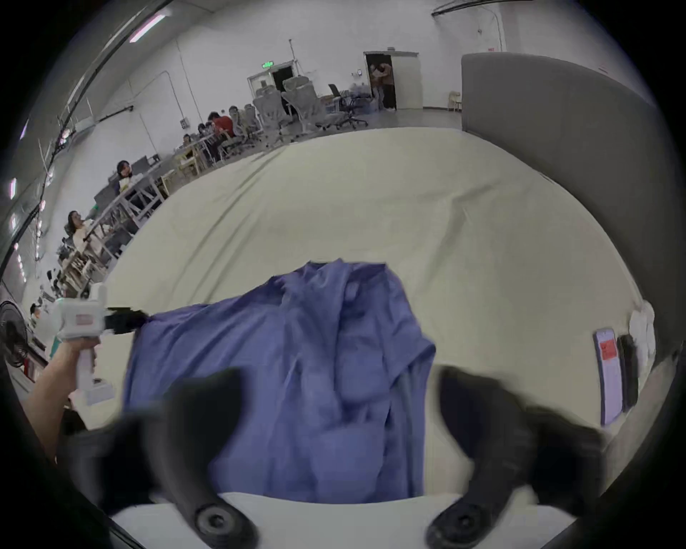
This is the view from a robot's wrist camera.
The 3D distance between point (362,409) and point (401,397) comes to 44 mm.
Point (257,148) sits 3555 mm from the camera.
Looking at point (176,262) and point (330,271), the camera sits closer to point (330,271).
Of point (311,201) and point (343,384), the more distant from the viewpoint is point (311,201).
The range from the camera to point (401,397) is 188 mm.
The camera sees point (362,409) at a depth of 184 mm.
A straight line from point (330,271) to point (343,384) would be 153 mm long.
